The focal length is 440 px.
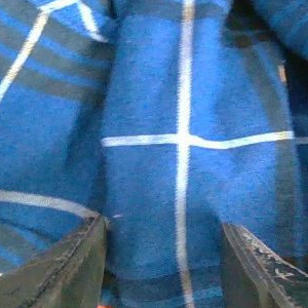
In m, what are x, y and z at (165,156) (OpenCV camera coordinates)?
(0.004, 0.001, 0.140)

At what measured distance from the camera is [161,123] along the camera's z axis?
0.466 ft

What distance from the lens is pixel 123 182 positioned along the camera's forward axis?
0.466 ft

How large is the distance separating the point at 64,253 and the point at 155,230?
0.121ft

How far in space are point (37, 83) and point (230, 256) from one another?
0.267 ft

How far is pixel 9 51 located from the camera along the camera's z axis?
0.442 feet

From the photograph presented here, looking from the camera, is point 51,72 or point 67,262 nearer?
point 67,262

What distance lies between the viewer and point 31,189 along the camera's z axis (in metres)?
0.147

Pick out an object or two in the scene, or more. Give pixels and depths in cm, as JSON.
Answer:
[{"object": "dark-blue plaid shirt", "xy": [185, 134], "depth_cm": 14.2}]

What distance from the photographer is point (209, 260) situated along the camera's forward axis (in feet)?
0.465

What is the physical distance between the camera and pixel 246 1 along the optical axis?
180 mm

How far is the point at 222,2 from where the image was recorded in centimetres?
15.8

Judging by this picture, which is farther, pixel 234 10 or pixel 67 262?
pixel 234 10

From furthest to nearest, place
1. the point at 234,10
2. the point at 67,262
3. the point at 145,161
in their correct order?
1. the point at 234,10
2. the point at 145,161
3. the point at 67,262

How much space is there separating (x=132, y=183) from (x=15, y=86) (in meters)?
0.047

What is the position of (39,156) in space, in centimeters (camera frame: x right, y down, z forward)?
(-3.8, 0.1, 14.8)

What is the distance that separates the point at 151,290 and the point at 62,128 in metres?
0.062

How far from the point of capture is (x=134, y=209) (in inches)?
5.55
